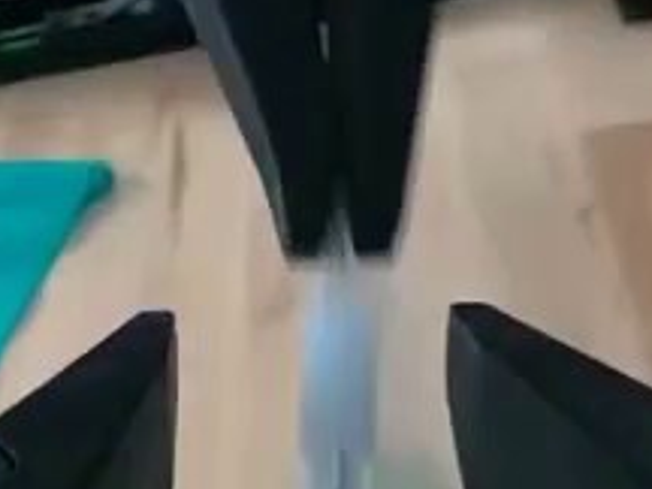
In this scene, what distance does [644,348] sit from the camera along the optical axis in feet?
1.100

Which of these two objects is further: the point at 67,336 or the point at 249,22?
the point at 67,336

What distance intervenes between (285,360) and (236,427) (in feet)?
0.101

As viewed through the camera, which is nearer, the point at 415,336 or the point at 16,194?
the point at 415,336

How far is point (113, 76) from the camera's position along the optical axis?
1.648 feet

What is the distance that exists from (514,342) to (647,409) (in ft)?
0.054

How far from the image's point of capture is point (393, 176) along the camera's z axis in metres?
0.102

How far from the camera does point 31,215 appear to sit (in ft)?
1.408

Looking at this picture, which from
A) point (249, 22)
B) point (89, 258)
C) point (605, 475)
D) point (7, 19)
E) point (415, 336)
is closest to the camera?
point (605, 475)

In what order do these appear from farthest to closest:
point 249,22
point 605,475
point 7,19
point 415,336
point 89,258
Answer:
point 7,19 → point 89,258 → point 415,336 → point 249,22 → point 605,475

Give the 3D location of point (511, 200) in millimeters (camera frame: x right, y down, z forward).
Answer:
(71, -18, 392)

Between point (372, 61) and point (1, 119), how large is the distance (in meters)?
0.434

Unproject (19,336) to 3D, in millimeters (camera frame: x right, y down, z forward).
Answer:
(-125, 38, 390)

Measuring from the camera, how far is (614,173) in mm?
390

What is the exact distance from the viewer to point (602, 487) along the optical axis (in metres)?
0.075

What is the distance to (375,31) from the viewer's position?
0.335 ft

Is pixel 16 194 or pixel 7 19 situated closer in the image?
pixel 16 194

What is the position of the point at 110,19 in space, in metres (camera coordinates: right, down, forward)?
(-0.113, -0.118, 0.498)

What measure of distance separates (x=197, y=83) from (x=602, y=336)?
23.8 centimetres

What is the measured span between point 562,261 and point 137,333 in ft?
0.946

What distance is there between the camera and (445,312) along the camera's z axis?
0.360m

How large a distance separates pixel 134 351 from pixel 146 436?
0.034 feet

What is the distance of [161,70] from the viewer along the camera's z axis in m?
0.496
